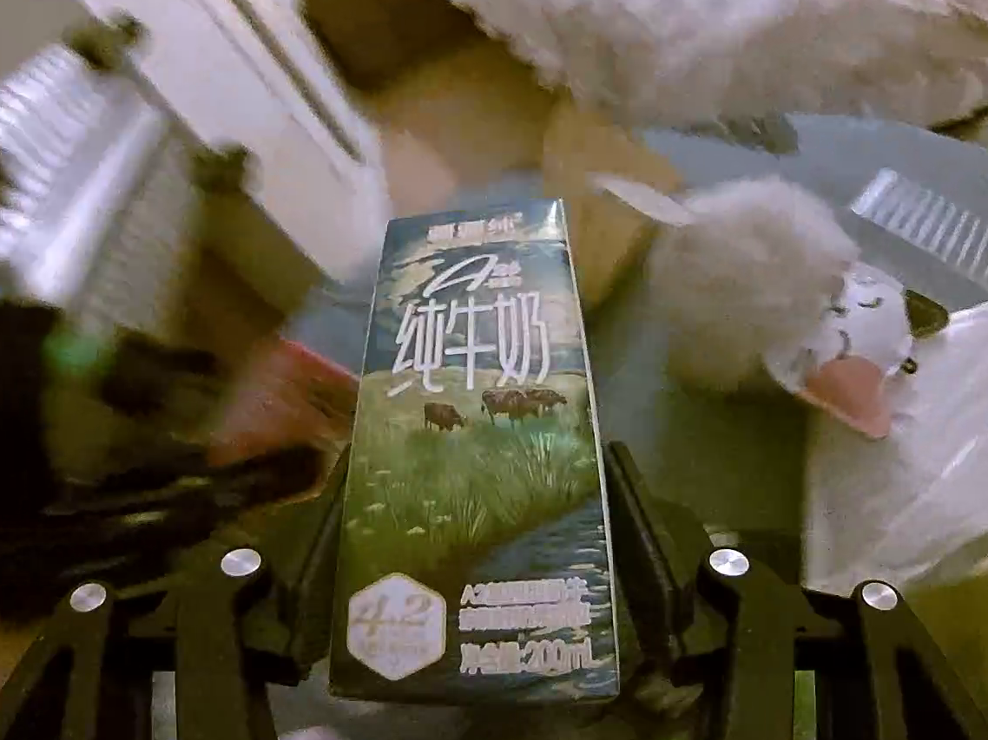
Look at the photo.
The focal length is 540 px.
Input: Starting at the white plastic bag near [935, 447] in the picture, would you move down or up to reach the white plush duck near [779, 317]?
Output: up
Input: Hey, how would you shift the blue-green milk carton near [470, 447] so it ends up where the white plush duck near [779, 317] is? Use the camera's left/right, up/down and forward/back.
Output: right: 3.3 in, up: 1.1 in, forward: 0.9 in
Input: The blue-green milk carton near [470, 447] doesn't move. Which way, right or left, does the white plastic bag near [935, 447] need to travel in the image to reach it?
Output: left
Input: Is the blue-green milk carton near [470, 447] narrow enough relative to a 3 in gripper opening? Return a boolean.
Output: true
